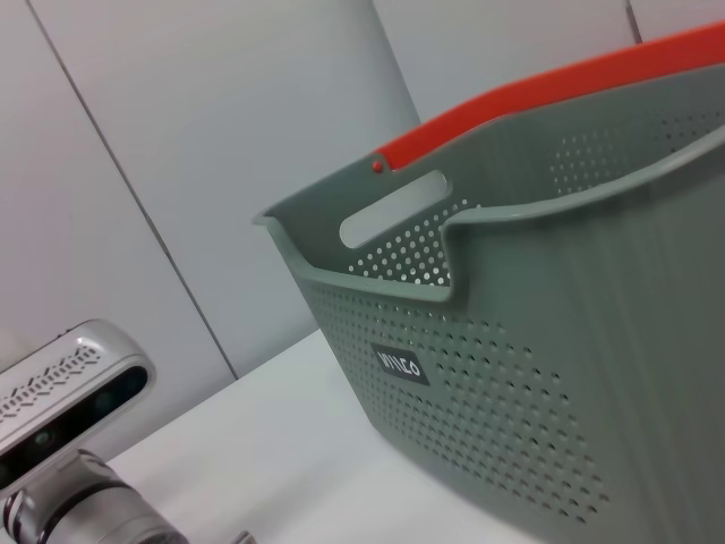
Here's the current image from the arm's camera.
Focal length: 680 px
Out of the spot at (310,26) and the spot at (615,251), closest to the camera is the spot at (615,251).
In this photo, of the spot at (455,126) and the spot at (71,120), the more distant one is the spot at (71,120).
Of the spot at (502,291) and the spot at (334,370), the more distant from the viewpoint is the spot at (334,370).
From the lens, the spot at (83,88) is about 71.0 cm away.
